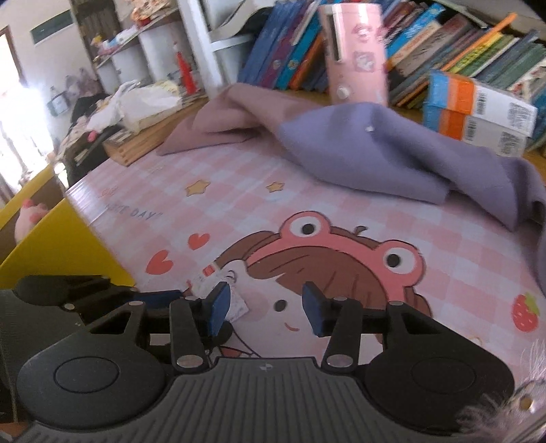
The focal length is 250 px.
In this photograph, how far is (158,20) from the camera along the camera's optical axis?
1.654 ft

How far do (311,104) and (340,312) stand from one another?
29.7 centimetres

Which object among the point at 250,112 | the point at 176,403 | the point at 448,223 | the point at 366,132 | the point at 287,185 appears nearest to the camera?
the point at 176,403

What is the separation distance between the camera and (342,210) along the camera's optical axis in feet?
0.82

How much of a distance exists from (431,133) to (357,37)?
0.14 m

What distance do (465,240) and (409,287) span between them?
0.279 ft

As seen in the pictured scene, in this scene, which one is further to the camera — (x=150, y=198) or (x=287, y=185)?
(x=150, y=198)

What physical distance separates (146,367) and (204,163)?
1.187 feet

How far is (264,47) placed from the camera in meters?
0.41

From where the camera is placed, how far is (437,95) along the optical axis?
8.51 inches

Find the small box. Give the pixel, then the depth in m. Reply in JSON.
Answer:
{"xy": [237, 307], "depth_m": 0.199}

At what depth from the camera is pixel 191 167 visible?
383mm

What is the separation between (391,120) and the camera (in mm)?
226

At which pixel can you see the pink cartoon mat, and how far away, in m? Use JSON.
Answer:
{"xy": [341, 218], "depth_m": 0.244}

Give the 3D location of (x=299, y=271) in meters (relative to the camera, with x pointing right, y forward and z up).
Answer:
(0.030, 0.212, -0.038)

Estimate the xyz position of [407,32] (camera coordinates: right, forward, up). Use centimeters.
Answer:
(19.4, 22.6, 26.2)

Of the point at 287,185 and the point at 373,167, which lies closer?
the point at 373,167

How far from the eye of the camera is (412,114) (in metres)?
0.30

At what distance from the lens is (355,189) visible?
0.27m
